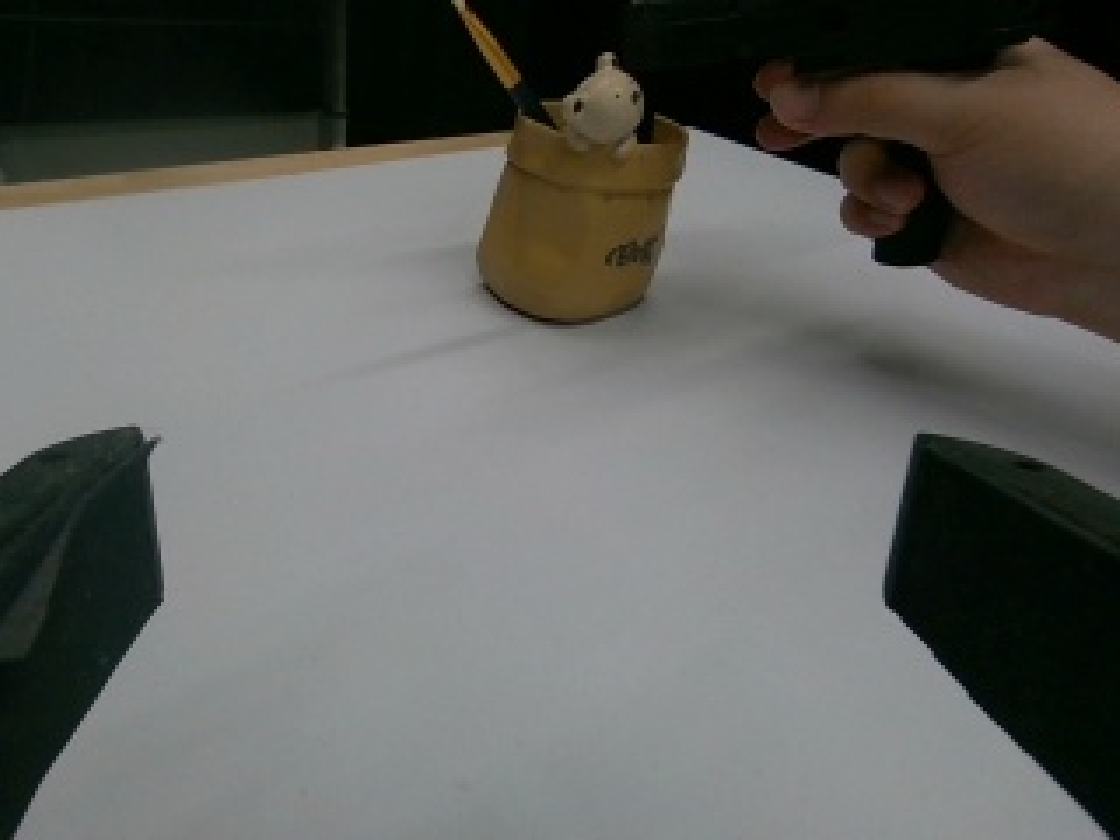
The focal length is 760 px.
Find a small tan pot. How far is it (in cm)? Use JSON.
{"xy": [579, 215], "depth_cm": 30.6}
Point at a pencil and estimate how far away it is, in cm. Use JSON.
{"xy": [488, 43], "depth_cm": 29.2}
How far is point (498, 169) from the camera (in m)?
0.519
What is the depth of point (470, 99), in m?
1.924
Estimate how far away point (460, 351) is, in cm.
30.7
